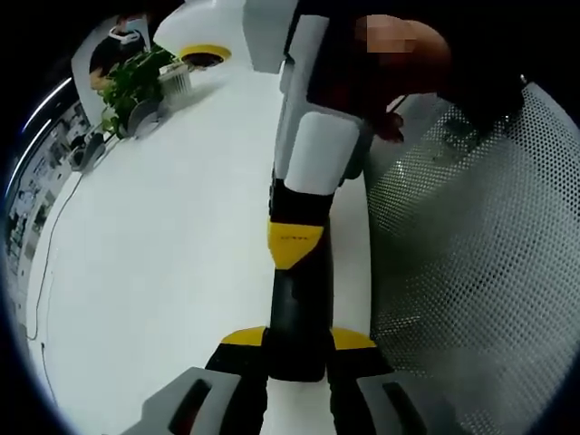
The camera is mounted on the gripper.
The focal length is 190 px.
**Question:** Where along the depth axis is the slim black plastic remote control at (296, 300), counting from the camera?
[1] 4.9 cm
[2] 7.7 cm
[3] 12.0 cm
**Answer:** 3

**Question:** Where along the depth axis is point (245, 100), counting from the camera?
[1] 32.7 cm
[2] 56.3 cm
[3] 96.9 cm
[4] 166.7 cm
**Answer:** 1

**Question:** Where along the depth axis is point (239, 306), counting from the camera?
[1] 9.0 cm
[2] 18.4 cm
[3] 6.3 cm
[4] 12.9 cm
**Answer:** 4

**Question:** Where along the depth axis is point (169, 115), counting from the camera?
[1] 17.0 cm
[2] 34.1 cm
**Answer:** 2

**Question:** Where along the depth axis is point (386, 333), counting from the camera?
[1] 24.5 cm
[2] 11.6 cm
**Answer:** 2

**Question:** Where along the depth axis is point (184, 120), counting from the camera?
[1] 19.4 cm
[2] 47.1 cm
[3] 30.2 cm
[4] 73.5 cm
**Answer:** 3

